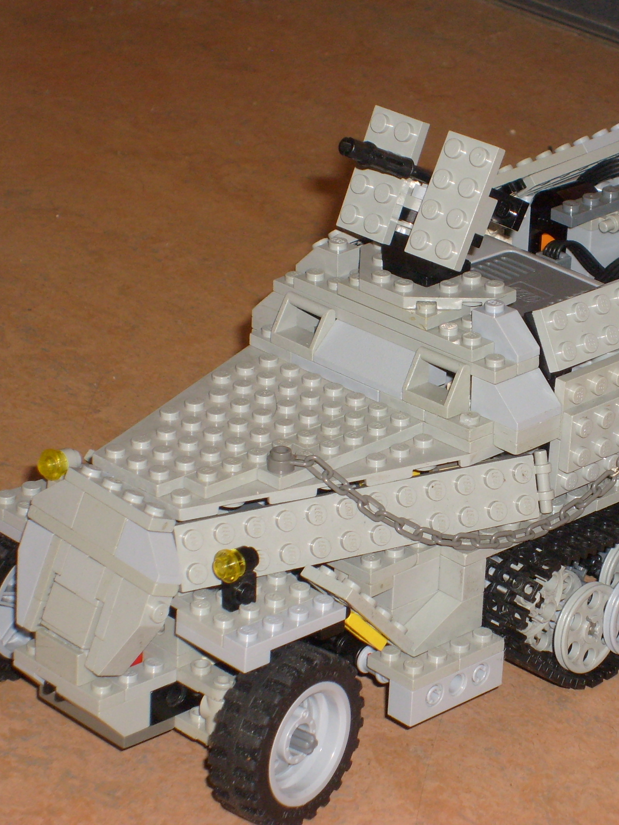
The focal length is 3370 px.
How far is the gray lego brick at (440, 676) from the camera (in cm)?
83.2
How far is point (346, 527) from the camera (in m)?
0.810
